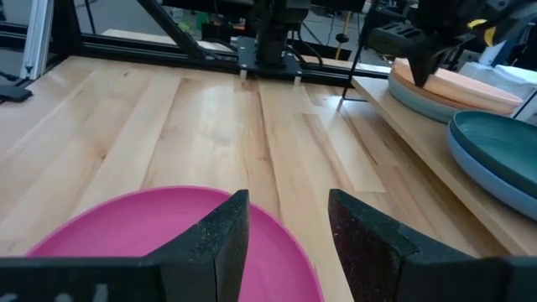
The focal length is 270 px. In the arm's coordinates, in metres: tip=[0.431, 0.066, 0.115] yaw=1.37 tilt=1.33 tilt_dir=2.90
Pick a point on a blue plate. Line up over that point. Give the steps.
Blue plate: at (512, 196)
Going straight down, the gripper lands: below the image
Error right in the image: about 0.210 m
Error up in the image: about 0.090 m
Image right, in the arm's axes = (cos(yaw), sin(yaw)) = (cos(1.37), sin(1.37)) = (0.199, 0.980)
Image up, in the arm's axes = (-sin(yaw), cos(yaw)) = (-0.980, 0.199)
Move = error right * image right + error up * image up = 0.210 * (0.199, 0.980) + 0.090 * (-0.980, 0.199) = (-0.046, 0.224) m
Goal = tip + move = (0.431, 0.066) + (-0.046, 0.224) = (0.385, 0.290) m
Length of the move = sqrt((-0.046)^2 + 0.224^2) = 0.229 m
Lined up before the move (within 0.02 m)? 0.229 >= 0.02, so no
